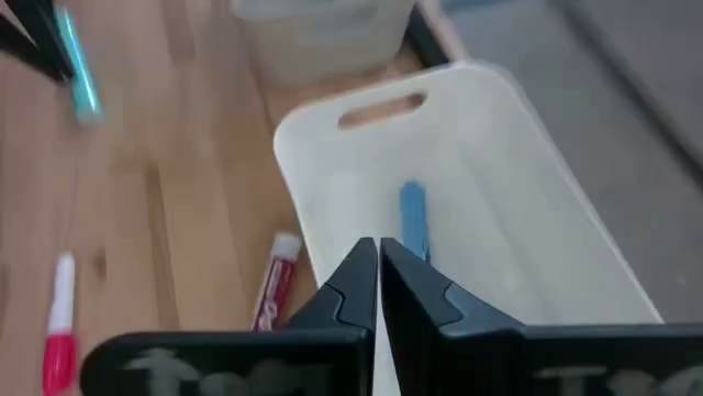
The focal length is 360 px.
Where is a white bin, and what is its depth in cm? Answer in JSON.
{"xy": [319, 39], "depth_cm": 26.2}
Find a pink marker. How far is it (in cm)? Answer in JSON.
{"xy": [62, 344], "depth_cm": 21.9}
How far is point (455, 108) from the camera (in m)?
0.227
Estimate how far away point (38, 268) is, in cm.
24.6
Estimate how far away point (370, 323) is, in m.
0.061
